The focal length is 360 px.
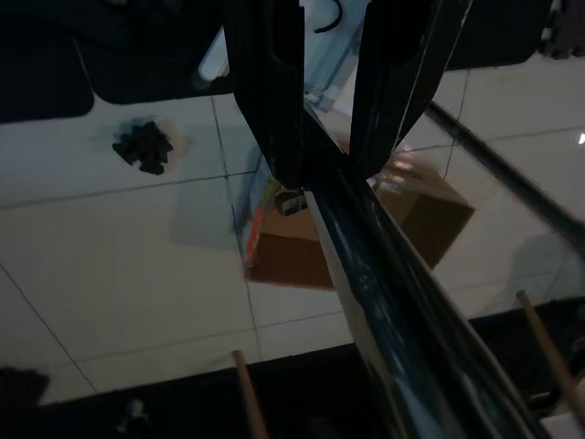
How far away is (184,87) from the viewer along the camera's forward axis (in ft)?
2.021

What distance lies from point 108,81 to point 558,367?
1.263 m

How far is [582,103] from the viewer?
80.3cm

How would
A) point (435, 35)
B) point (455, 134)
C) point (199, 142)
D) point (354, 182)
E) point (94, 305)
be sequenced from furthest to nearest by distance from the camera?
point (94, 305)
point (199, 142)
point (455, 134)
point (354, 182)
point (435, 35)

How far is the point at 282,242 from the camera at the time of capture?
0.822m

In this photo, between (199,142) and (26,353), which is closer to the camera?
(199,142)

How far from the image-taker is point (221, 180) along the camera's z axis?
73.7cm

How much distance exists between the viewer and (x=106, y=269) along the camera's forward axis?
0.804 metres

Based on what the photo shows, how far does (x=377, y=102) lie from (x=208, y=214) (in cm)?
73.1

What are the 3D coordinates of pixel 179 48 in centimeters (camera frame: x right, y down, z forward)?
(-17.7, -27.8, 58.1)

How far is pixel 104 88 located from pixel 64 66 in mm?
60

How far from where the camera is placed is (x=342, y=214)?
0.085 meters

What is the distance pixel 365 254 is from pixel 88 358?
1.090 metres

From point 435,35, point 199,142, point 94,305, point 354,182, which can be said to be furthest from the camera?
point 94,305

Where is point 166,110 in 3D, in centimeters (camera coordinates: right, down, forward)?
(-21.4, -19.5, 63.1)

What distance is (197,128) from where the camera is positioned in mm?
663

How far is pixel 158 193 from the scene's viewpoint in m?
0.723

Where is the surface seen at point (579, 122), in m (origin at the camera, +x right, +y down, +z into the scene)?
(0.666, -0.231, 0.831)

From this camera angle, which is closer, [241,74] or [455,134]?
[241,74]

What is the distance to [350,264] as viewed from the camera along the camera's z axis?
3.12 inches

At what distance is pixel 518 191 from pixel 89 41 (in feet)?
1.971

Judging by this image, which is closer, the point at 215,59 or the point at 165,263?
the point at 215,59

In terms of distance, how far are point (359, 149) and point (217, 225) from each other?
0.731m
